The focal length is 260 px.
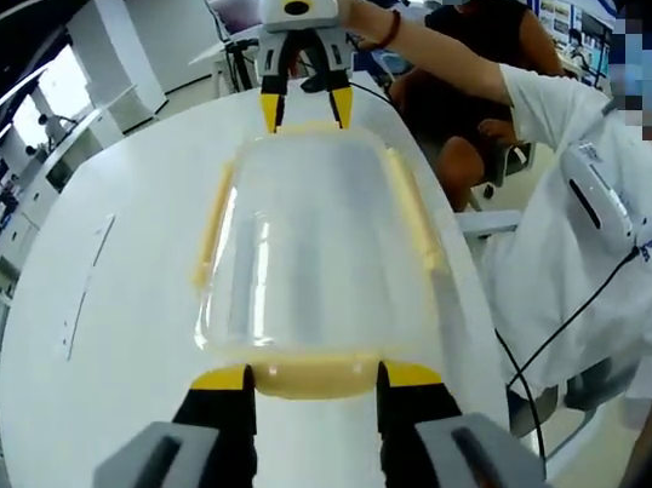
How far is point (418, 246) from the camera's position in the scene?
0.151 meters

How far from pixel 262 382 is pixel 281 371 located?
1.1 cm

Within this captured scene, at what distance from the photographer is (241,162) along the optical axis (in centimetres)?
19.5

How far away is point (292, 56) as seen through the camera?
0.236 meters

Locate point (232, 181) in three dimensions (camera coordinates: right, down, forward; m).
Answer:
(-0.073, -0.050, 0.186)

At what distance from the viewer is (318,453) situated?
0.520ft

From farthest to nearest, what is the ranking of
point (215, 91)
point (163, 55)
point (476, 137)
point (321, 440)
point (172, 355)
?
point (163, 55) > point (215, 91) > point (476, 137) > point (172, 355) > point (321, 440)

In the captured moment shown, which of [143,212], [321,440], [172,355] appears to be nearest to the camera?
[321,440]

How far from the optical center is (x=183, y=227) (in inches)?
12.87

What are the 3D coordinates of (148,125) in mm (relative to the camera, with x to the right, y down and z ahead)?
(-2586, -1774, 2796)

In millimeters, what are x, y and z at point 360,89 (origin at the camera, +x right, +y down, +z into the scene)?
(84, -358, 511)

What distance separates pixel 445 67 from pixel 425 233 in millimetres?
355

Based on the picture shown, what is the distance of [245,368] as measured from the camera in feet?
0.319

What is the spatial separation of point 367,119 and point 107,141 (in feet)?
10.032

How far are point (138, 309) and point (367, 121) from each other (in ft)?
1.529

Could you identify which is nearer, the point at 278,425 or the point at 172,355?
the point at 278,425

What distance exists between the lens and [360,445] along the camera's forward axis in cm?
16.0

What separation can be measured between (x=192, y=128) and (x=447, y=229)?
60.4 cm

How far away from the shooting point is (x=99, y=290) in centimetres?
28.4

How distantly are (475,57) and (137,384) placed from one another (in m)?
0.678

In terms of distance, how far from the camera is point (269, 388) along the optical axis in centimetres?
10.6

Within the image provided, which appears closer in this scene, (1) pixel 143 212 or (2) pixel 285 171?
(2) pixel 285 171

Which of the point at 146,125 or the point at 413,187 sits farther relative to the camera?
the point at 146,125
